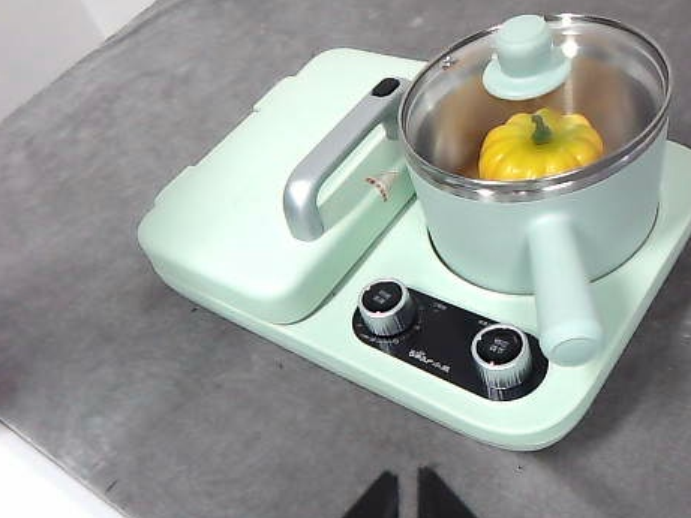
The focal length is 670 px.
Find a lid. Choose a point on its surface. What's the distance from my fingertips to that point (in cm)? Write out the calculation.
Where the fingertips would meet: at (410, 493), depth ≈ 12.3 cm
Lid: at (588, 65), depth ≈ 41.3 cm
Forward = object depth − fingertip depth = 41.3 − 12.3 = 29.0 cm
Right of the fingertips ≈ 11.0 cm
Down from the fingertips ≈ -19.2 cm
Total distance = √(forward² + right² + down²) = √(29.0² + 11.0² + (-19.2)²) = 36.5 cm
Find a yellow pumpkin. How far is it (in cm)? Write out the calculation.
Pixel: (547, 142)
Edge pixels: (479, 157), (595, 130)
Size in pixels = √((595 − 479)² + (157 − 130)²) = 119 px
Actual size ≈ 7.3 cm
Depth = focal length × actual size / size in pixels = 670 × 7.3 / 119 = 41.1 cm
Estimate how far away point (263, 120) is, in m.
0.545
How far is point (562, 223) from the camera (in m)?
0.367
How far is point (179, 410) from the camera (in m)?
0.503
